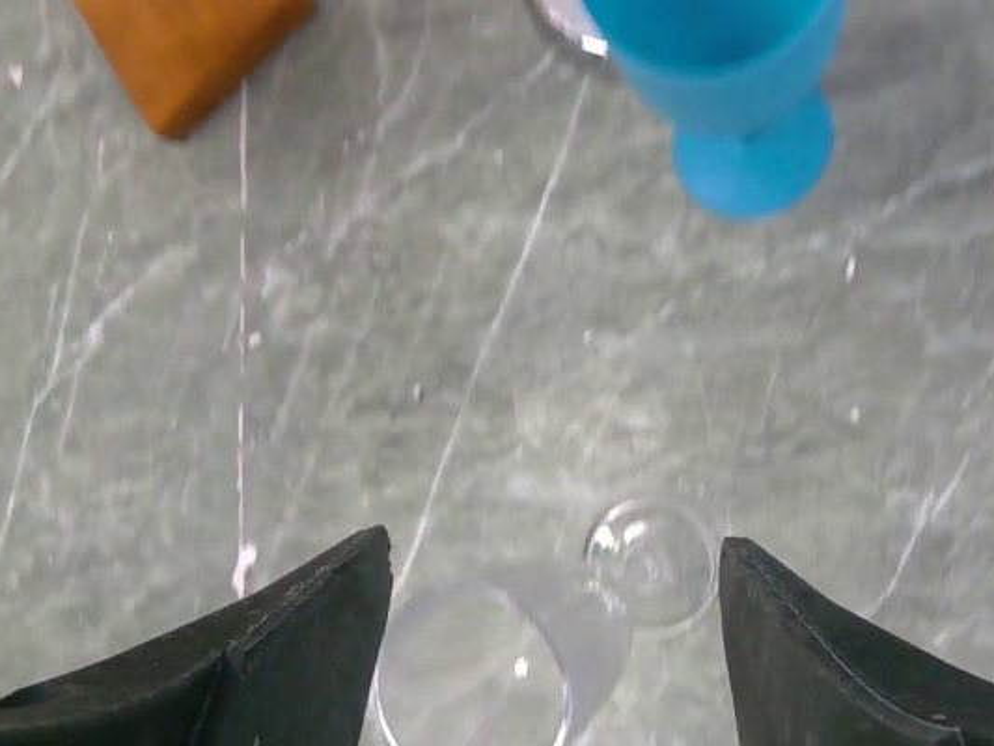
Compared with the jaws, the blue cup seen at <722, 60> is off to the right.
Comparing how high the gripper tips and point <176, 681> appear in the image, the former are higher.
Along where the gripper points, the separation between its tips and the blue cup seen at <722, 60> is 16 centimetres.
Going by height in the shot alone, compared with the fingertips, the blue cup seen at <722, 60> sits higher.
